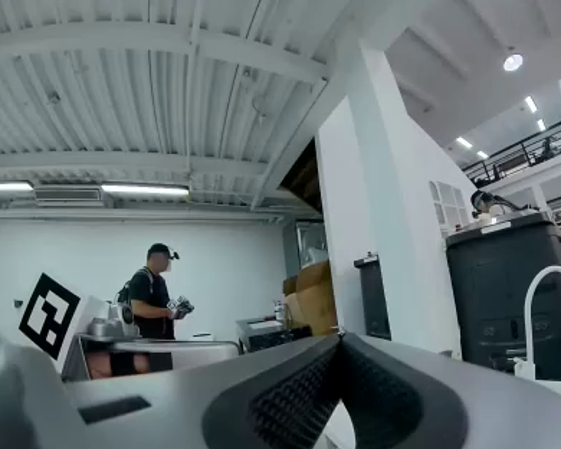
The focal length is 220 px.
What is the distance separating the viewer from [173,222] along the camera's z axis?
394.6 cm

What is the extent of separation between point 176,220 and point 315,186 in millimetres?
2574

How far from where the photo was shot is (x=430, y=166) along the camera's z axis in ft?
7.026

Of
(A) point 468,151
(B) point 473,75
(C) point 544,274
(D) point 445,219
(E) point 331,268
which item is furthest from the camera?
(A) point 468,151

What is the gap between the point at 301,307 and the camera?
1.748 m

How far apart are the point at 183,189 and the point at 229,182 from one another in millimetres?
819

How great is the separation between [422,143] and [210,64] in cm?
246.1

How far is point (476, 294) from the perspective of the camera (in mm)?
657

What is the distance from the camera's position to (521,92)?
257.0 centimetres

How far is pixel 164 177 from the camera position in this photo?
3.212 metres

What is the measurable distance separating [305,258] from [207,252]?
6.985 ft

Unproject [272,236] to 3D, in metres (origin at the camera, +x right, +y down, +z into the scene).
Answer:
(-0.155, 0.232, 4.257)

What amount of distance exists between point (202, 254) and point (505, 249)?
4.057 meters

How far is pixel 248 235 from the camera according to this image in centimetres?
417.5

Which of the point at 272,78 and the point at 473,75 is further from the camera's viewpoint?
the point at 473,75

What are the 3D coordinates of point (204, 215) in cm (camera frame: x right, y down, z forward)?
(-133.2, -16.4, 393.8)

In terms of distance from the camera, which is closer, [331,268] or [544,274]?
[544,274]

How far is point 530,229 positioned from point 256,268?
12.718ft

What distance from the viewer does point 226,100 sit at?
1.965 metres

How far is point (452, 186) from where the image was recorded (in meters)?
2.189

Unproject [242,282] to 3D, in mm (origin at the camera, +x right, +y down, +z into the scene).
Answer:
(-695, 1018, 3896)

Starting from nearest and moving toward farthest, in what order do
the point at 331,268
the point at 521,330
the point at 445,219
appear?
1. the point at 521,330
2. the point at 331,268
3. the point at 445,219

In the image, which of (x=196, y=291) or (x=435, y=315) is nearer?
(x=435, y=315)
